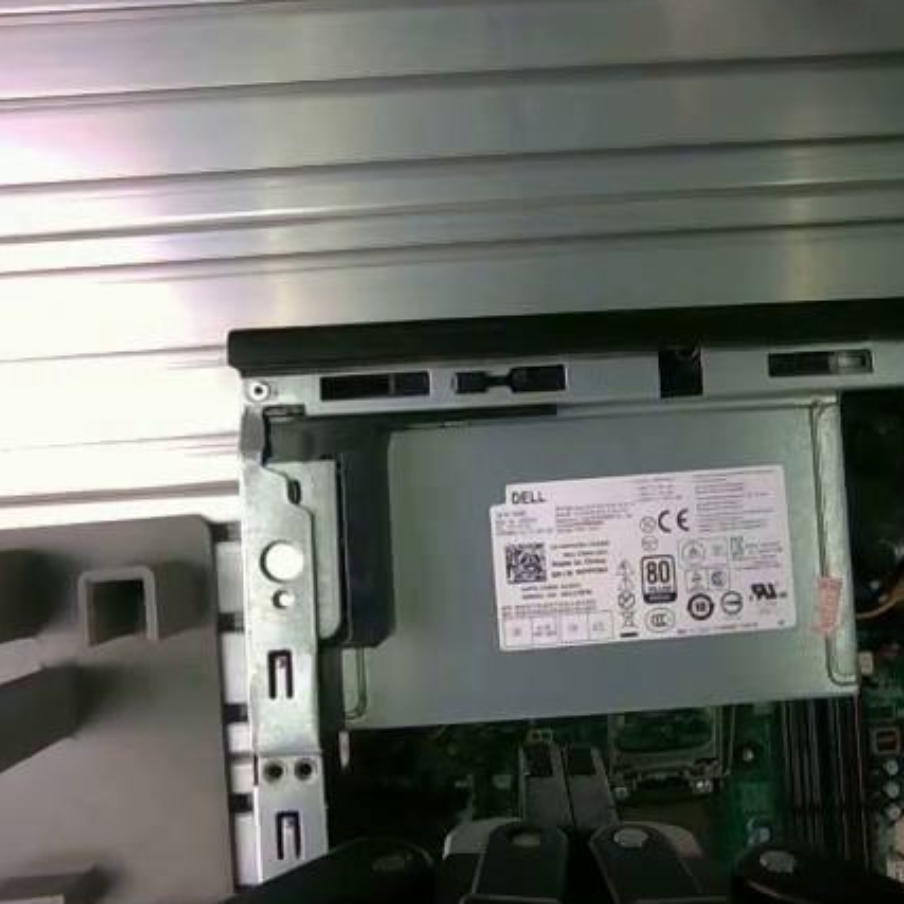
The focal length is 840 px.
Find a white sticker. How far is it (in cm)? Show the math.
Location: (644, 557)
Edge pixels: (493, 570), (789, 545)
Apparent size = √((789 − 493)² + (570 − 545)²) = 297 px
Actual size ≈ 7.7 cm
Distance = focal length × actual size ÷ apparent size = 840 × 7.7 ÷ 297 = 21.8 cm
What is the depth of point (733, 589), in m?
0.217
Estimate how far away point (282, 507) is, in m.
0.200
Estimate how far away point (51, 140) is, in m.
0.377
